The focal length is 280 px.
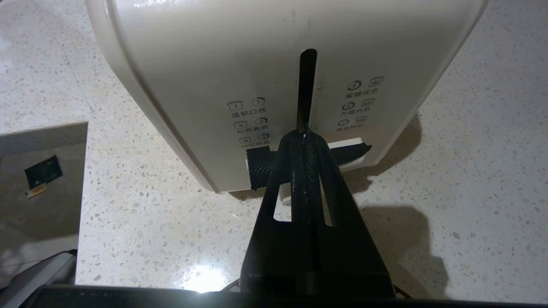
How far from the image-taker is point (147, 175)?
0.741 ft

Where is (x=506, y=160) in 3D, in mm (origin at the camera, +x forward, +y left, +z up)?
(226, -193, -5)

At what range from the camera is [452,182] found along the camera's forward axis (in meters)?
0.220

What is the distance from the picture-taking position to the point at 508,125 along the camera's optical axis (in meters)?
0.237

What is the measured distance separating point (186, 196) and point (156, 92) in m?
0.145

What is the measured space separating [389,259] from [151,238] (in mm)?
179

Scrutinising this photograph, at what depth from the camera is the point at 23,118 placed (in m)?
0.249

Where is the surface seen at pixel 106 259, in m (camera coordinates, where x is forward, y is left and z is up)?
(0.204, 0.126, -0.078)

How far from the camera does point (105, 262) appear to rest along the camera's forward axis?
0.203 m

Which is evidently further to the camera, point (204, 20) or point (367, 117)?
point (367, 117)

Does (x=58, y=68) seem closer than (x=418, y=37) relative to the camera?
No

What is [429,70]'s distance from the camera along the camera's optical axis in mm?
97

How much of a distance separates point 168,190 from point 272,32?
179 millimetres

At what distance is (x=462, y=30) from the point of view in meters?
0.084

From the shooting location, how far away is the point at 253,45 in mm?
78

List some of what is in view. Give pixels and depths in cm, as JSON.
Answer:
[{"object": "toaster", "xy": [274, 77], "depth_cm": 8.8}]

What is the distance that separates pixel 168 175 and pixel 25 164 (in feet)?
0.484

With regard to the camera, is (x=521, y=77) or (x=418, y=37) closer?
(x=418, y=37)
